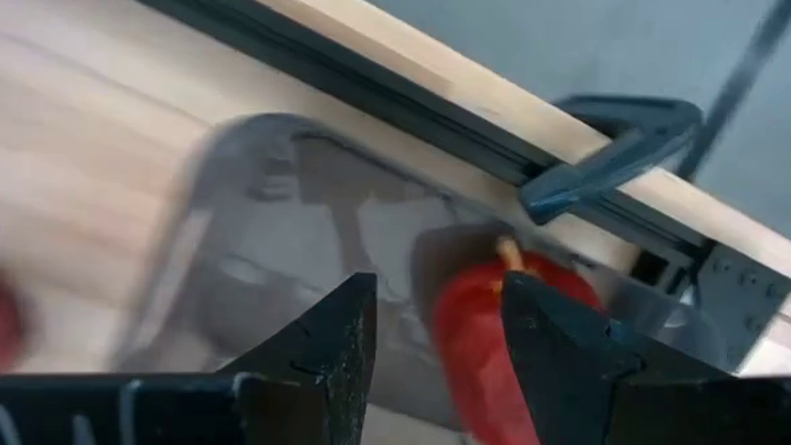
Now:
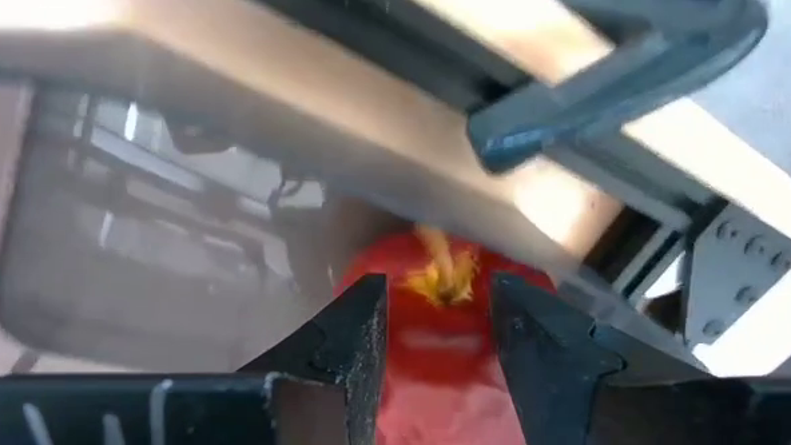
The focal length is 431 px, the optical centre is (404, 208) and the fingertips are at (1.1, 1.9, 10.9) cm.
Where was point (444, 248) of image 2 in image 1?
[518, 260]
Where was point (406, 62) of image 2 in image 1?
[475, 154]
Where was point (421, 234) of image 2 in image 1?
[500, 251]
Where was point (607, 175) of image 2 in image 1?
[621, 227]
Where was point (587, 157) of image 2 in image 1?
[604, 213]
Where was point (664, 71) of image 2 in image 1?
[643, 151]
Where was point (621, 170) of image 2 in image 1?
[631, 222]
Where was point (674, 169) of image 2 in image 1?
[670, 219]
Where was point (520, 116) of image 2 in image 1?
[553, 185]
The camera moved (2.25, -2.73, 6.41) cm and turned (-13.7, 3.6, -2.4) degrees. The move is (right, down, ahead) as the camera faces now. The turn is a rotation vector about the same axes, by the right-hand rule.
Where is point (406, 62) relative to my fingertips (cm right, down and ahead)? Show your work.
Match in image 1: (475, 154)
Lens distortion: small
With the camera's turn undone = (475, 154) rotated by (13.7, -3.6, 2.4) degrees = (455, 48)
Parallax in x = 455 - 406 = 49 px
Pixels from centre = 455 - 404 = 51 px
Depth = (focal length * move right - pixels from centre * move ahead) / parallax = (431 * 2.25 - 51 * 6.41) / 49 = (969.75 - 326.91) / 49 = 642.84 / 49 = 13.1 cm
Right of the camera = (x - centre x) * depth / focal length = (406 - 404) * 13.1 / 431 = 0.1 cm
Down from the camera = (y - centre y) * depth / focal length = (62 - 208) * 13.1 / 431 = -4.4 cm
Offset = (right, down, depth) - fingertips = (0.1, -4.4, 13.1) - (1.1, 1.9, 10.9) = (-1.0, -6.3, 2.2) cm
Between the fingers? no
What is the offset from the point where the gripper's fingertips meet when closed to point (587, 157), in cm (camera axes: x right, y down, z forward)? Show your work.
Match in image 1: (604, 213)
Lens distortion: small
With the camera's turn undone = (604, 213) rotated by (13.7, -3.6, 2.4) degrees = (578, 117)
Parallax in y = 117 - 157 = -40 px
Pixels from centre = 117 - 208 = -91 px
Depth = (focal length * move down - pixels from centre * move ahead) / parallax = (431 * (-2.73) - (-91) * 6.41) / (-40) = (-1176.63 - (-583.31)) / (-40) = -593.32 / (-40) = 14.8 cm
Right of the camera = (x - centre x) * depth / focal length = (587 - 404) * 14.8 / 431 = 6.3 cm
Down from the camera = (y - centre y) * depth / focal length = (157 - 208) * 14.8 / 431 = -1.8 cm
Offset = (right, down, depth) - fingertips = (6.3, -1.8, 14.8) - (1.1, 1.9, 10.9) = (5.2, -3.7, 3.9) cm
Between the fingers? no
